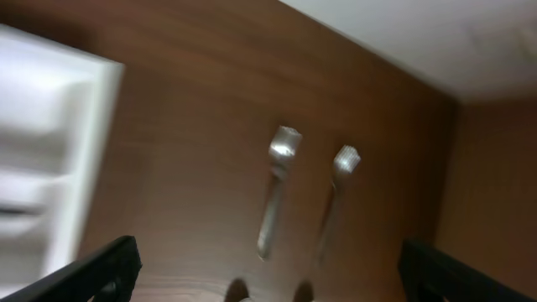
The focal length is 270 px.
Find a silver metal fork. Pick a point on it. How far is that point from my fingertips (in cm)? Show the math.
Where the fingertips would meet: pixel (265, 249), depth ~ 9.5 cm
Silver metal fork: pixel (286, 141), depth ~ 40.0 cm
Forward = object depth - fingertip depth = 40.0 - 9.5 = 30.5 cm
Right of the fingertips ~ 3.0 cm
Down from the fingertips ~ -4.7 cm
Distance = sqrt(forward**2 + right**2 + down**2) = sqrt(30.5**2 + 3.0**2 + (-4.7)**2) = 31.0 cm
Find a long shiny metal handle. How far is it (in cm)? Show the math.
Position in the image: (265, 238)
Opposite edges: (261, 257), (279, 177)
Size in the image = sqrt((279 - 261)**2 + (257 - 177)**2) = 82 px
Physical size ~ 11.8 cm
Distance from the camera = focal length * physical size / size in the image = 270 * 11.8 / 82 = 38.9 cm
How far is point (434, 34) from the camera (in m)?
0.41
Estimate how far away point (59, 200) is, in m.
0.25
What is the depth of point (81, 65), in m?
0.25
